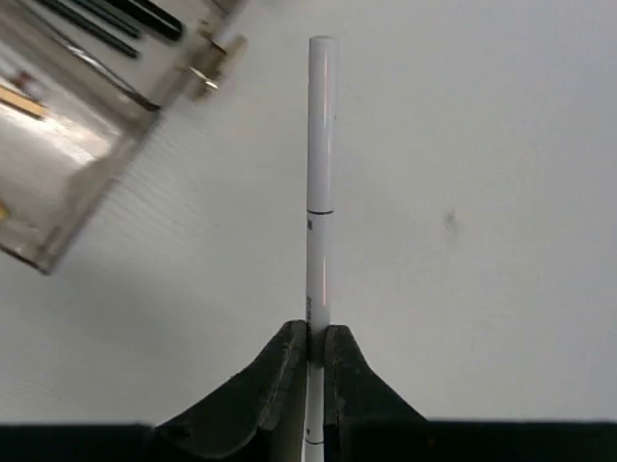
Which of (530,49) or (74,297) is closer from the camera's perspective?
(74,297)

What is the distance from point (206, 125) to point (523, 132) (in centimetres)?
24.4

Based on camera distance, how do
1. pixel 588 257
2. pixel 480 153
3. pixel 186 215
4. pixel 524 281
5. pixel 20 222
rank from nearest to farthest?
pixel 20 222, pixel 186 215, pixel 480 153, pixel 524 281, pixel 588 257

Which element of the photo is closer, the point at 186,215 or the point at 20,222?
the point at 20,222

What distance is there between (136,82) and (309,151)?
17.9cm

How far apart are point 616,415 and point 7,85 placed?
553mm

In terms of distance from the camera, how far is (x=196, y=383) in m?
0.298

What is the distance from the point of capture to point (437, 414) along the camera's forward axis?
38.1 cm

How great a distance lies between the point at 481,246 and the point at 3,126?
308 millimetres

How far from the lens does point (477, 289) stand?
38.9 cm

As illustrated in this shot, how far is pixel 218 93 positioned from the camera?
0.294 m

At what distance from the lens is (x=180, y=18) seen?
28.3 centimetres

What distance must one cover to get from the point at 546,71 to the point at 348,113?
182 millimetres

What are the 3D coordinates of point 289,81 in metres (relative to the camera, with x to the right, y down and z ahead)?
(-0.010, -0.086, 0.312)

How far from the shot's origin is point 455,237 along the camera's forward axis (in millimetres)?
375

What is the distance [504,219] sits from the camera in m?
0.396

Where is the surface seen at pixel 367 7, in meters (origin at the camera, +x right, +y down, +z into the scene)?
(0.037, -0.137, 0.332)

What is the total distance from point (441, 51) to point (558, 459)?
1.190 feet

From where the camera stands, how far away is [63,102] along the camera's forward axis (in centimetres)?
26.1

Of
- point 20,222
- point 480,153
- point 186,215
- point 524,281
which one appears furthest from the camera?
point 524,281

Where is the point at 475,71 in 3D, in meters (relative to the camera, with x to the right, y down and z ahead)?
(0.118, -0.112, 0.373)

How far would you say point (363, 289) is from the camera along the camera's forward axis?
344 mm
